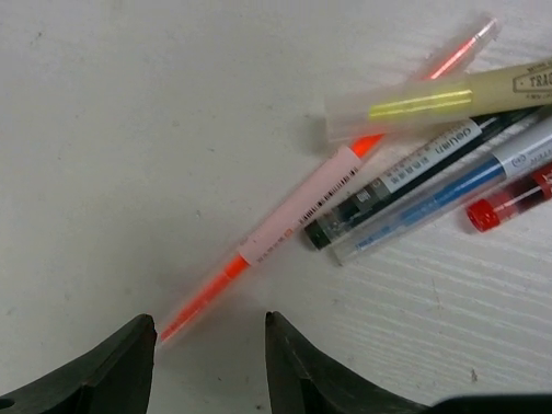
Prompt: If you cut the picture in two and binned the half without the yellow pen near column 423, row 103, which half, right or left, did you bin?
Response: left

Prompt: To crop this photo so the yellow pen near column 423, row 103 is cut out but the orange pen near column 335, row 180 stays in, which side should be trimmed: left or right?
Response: right

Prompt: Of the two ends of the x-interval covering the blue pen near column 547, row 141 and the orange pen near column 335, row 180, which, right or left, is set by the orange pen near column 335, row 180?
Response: left

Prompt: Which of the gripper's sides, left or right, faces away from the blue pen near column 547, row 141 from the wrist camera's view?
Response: left

